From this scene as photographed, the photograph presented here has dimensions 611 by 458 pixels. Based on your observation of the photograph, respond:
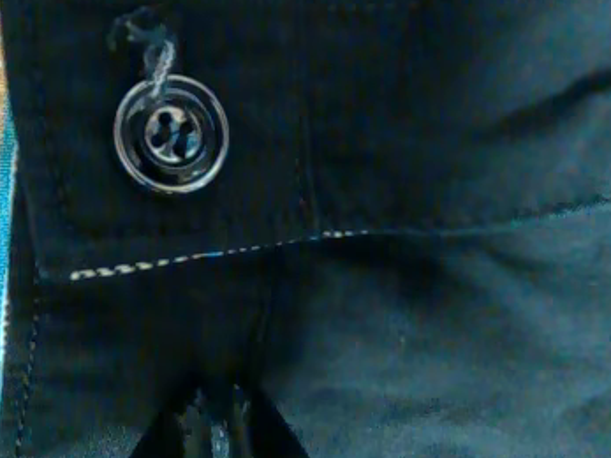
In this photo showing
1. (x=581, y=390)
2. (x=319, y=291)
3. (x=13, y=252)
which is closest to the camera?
(x=13, y=252)

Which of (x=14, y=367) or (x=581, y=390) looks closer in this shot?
(x=14, y=367)

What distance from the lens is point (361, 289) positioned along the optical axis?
0.11 metres

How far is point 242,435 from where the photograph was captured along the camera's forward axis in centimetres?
7.8

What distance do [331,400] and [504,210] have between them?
0.05 meters

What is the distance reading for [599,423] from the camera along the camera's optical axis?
0.13 m

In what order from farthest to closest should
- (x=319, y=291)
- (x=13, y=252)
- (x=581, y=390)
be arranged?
(x=581, y=390) → (x=319, y=291) → (x=13, y=252)

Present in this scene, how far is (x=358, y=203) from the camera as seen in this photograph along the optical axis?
0.10 metres

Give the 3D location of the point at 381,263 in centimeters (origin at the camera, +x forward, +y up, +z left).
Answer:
(10.7, -0.6, -1.3)

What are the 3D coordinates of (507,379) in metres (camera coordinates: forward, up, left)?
(0.120, -0.029, -0.039)

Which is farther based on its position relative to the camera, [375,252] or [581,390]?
[581,390]

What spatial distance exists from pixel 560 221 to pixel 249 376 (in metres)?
0.07

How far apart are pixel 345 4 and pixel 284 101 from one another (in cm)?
1.8

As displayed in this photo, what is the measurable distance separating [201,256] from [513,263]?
5.9 cm

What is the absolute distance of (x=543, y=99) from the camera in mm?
107

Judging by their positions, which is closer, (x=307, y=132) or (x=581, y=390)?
(x=307, y=132)

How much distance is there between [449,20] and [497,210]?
0.115 ft

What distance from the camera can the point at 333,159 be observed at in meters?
0.10

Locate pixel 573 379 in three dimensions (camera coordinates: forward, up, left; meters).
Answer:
(0.126, -0.030, -0.054)

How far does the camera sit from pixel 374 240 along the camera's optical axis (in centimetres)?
10.5

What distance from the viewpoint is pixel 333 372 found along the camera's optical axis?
0.11 metres

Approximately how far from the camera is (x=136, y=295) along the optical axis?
93 mm

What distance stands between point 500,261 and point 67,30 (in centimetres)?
8.6
